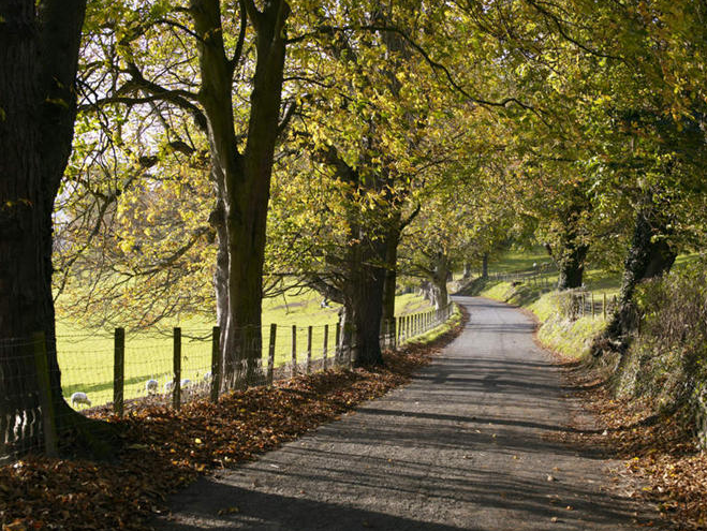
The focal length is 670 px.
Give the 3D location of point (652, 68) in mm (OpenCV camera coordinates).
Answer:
(3801, -2506, 8353)

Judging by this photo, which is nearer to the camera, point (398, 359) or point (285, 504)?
point (285, 504)

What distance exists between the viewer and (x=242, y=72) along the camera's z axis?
16172 millimetres

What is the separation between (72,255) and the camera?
46.7 ft

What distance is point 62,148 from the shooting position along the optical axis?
7.16 metres

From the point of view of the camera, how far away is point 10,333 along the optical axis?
6635 millimetres

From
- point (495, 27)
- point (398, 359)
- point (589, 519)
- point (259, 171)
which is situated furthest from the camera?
point (398, 359)

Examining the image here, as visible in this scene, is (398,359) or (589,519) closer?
(589,519)

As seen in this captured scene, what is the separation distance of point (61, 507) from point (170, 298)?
14.2m

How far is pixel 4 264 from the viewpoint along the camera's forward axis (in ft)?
21.6

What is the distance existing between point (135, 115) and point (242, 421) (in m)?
8.13

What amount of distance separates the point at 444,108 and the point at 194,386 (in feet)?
23.7

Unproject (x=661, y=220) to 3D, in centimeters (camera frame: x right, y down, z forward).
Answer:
(670, -98, 1440)

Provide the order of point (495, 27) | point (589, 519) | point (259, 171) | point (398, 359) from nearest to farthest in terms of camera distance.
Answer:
point (589, 519), point (495, 27), point (259, 171), point (398, 359)

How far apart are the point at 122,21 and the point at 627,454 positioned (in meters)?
10.2

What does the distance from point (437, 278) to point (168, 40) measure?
135 feet

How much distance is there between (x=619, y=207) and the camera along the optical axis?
672 inches

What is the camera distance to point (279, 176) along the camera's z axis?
19.2 m

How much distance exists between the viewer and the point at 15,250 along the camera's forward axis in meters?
6.64

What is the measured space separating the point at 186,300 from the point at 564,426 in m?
11.8

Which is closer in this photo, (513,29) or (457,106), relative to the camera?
(513,29)

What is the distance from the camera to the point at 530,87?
16.2m

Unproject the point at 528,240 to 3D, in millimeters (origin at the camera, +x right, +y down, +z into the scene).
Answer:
(9620, -1358, 36665)
